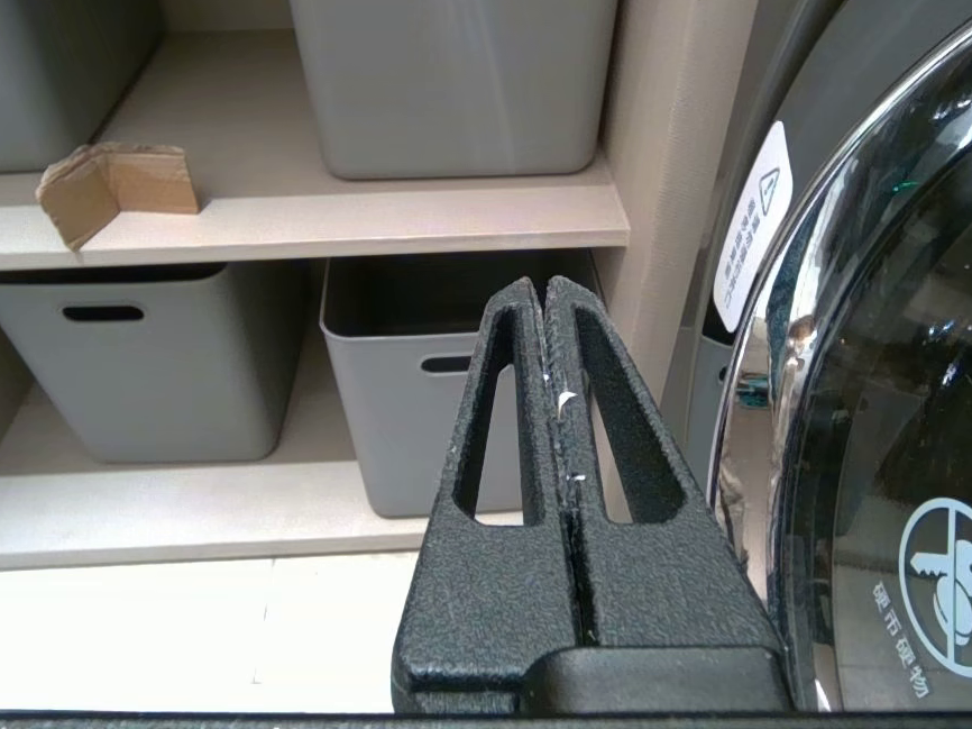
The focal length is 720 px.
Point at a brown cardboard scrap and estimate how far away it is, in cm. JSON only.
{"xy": [117, 176], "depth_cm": 54.6}
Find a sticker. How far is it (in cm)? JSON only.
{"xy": [766, 197], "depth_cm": 29.0}
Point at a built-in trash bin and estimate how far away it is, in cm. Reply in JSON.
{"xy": [157, 345], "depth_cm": 72.0}
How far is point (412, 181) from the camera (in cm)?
59.4
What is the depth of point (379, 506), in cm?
78.9
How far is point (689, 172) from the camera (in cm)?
44.6
